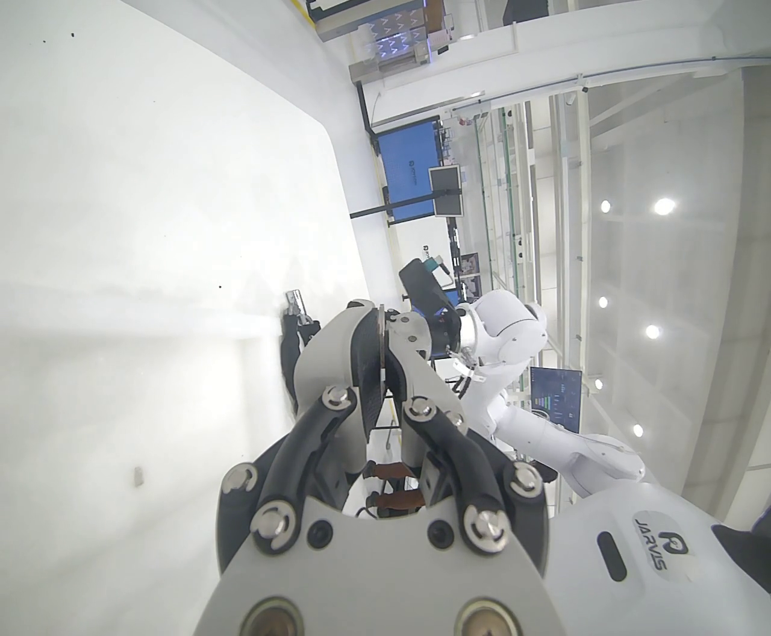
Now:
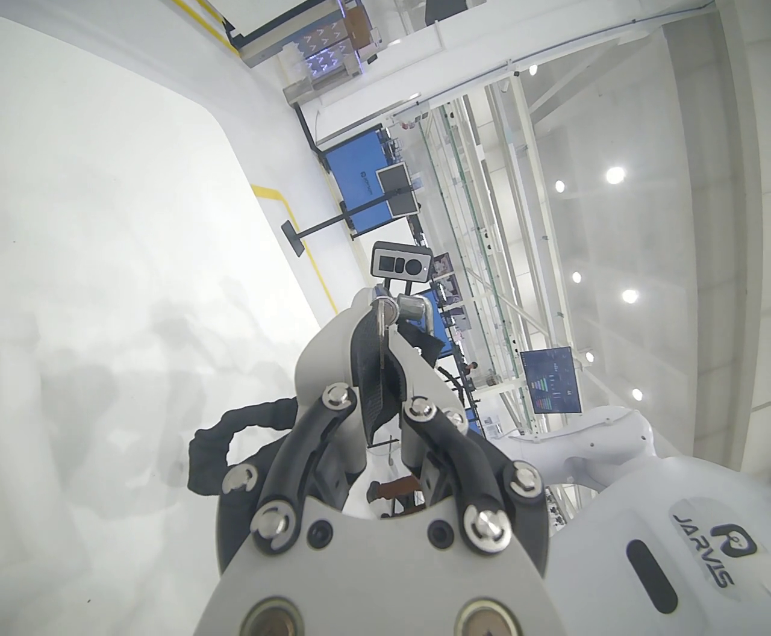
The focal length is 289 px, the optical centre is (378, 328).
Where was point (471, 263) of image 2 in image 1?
[499, 268]
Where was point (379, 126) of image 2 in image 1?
[437, 118]
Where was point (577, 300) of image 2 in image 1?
[599, 326]
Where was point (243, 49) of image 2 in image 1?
[319, 22]
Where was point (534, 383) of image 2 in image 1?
[538, 399]
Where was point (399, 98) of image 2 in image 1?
[461, 93]
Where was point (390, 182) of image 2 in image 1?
[440, 182]
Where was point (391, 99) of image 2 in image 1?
[453, 93]
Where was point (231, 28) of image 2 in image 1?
[312, 1]
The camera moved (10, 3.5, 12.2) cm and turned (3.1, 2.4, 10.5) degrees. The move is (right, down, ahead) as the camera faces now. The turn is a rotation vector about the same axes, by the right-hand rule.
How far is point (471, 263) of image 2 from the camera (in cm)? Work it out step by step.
In image 1: (499, 268)
Lens distortion: small
Without the rotation = (499, 268) rotated by (-3.1, -2.4, -10.5) degrees = (473, 266)
Shift in y = 266 − 263 = 3 px, too small to triangulate
Depth ≈ 531.3 cm
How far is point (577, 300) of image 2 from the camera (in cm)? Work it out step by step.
In image 1: (599, 326)
Lens distortion: small
Without the rotation = (599, 326) rotated by (-3.1, -2.4, -10.5) degrees = (577, 304)
Shift in y = 304 − 300 = 4 px, too small to triangulate
Depth ≈ 452.7 cm
